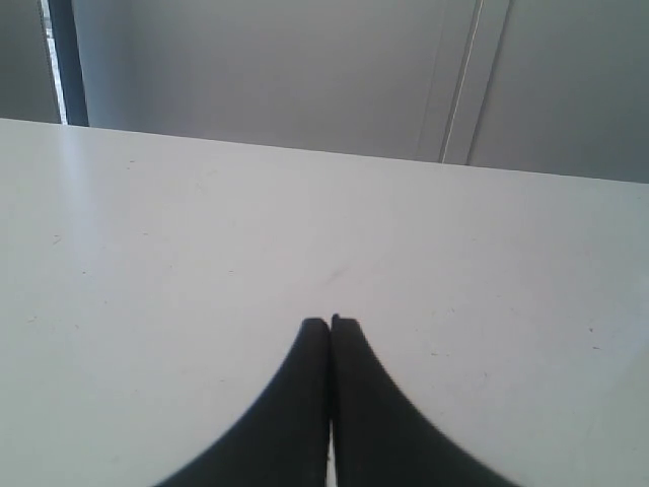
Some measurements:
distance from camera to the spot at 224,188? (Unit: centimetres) ~59.8cm
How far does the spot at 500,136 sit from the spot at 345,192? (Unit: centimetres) ~66.4cm
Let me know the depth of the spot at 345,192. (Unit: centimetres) ~62.5cm
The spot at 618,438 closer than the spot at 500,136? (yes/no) yes
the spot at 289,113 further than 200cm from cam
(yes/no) no
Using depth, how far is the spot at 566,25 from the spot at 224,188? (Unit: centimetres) ~84.3cm
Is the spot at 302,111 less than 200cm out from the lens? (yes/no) yes
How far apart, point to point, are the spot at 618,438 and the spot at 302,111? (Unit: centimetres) ~91.6cm
